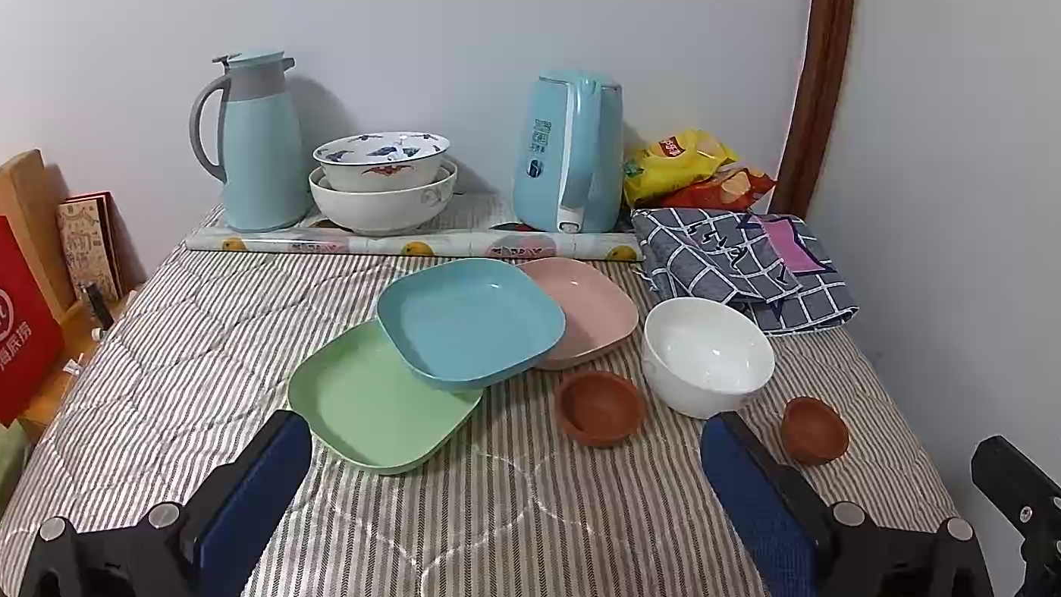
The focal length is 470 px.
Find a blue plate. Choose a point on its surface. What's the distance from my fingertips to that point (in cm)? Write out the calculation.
Where the fingertips would meet: at (506, 403), depth ~ 13.1 cm
Blue plate: at (466, 324), depth ~ 40.3 cm
Ahead = object depth - fingertip depth = 40.3 - 13.1 = 27.2 cm
Right of the fingertips ~ -3.5 cm
Down from the fingertips ~ 0.2 cm
Distance = sqrt(ahead**2 + right**2 + down**2) = sqrt(27.2**2 + (-3.5)**2 + 0.2**2) = 27.4 cm
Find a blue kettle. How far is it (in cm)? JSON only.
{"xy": [259, 149], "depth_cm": 52.1}
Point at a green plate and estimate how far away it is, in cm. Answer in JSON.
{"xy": [356, 392], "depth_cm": 36.9}
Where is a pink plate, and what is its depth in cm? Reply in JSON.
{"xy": [597, 306], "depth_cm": 48.3}
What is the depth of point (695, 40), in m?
0.604
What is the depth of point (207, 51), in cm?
54.8
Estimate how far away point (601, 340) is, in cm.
44.3
